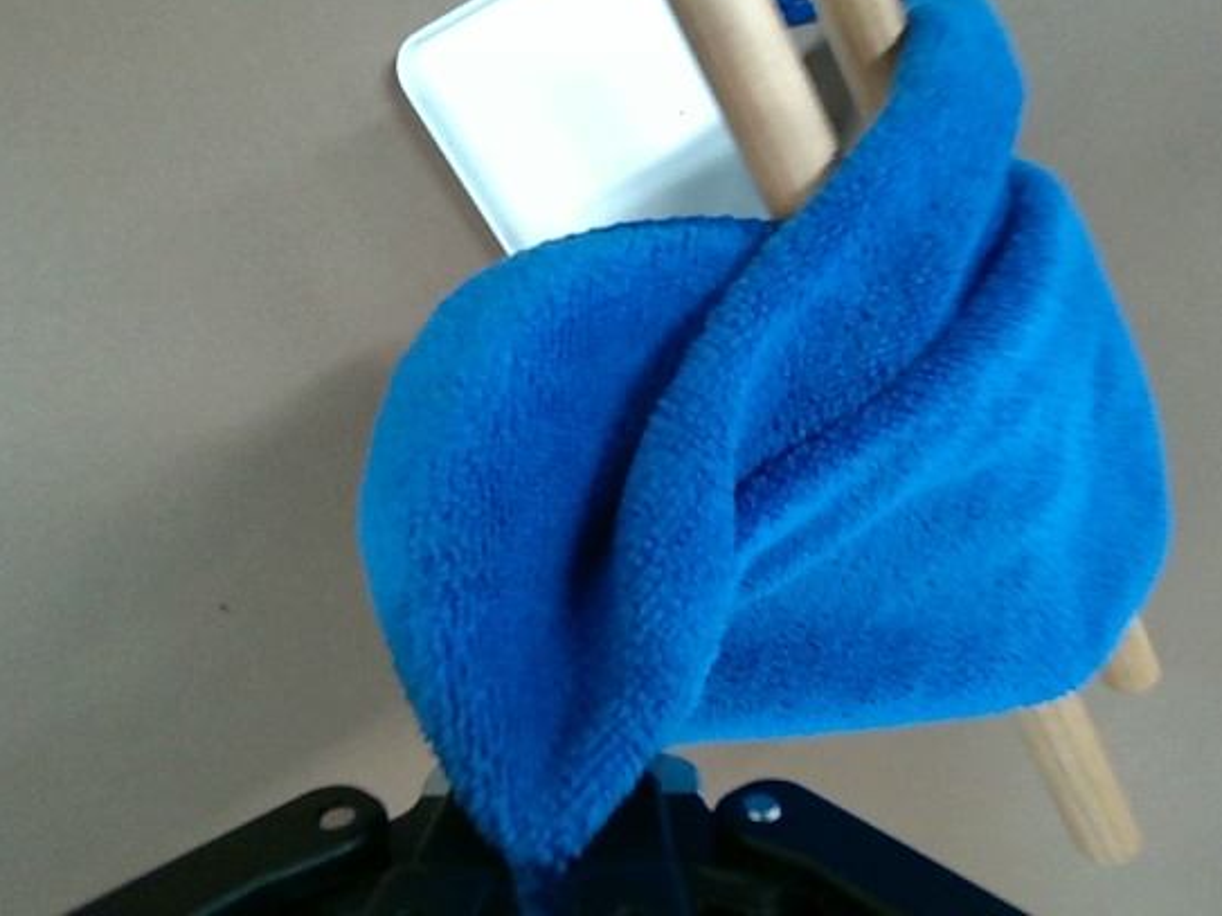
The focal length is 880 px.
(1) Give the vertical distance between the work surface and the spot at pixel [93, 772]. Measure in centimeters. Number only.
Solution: 0.0
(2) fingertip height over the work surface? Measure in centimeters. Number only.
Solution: 11.6
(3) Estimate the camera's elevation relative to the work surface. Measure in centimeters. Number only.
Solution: 26.4
